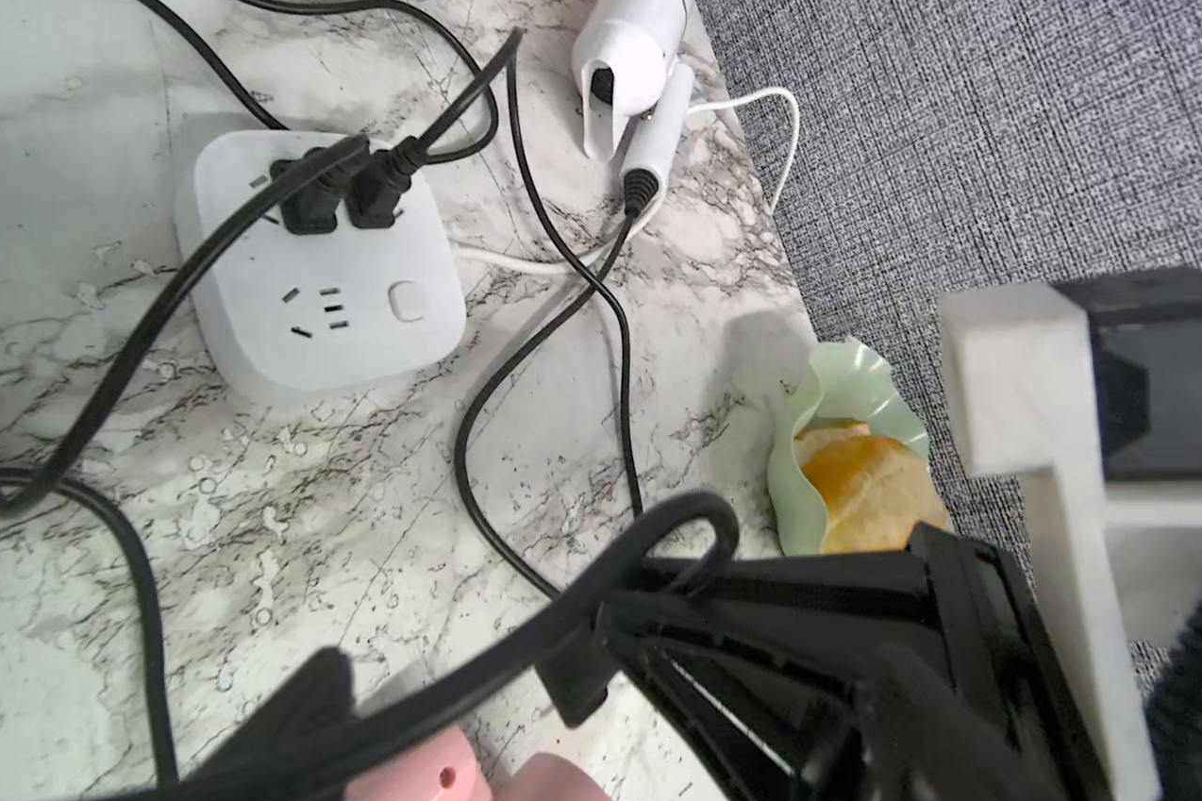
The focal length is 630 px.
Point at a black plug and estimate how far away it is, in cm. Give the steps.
Location: (382, 182)
Opposite edges: (359, 228), (407, 137)
Apparent size = √((407 − 359)² + (228 − 137)²) = 103 px
True size ≈ 4.1 cm
Depth = focal length × true size ÷ apparent size = 630 × 4.1 ÷ 103 = 25.1 cm
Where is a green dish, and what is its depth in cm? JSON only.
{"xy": [847, 391], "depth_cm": 50.1}
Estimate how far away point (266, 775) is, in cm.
7.3
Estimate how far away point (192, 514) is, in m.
0.211
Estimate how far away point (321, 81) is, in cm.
29.2
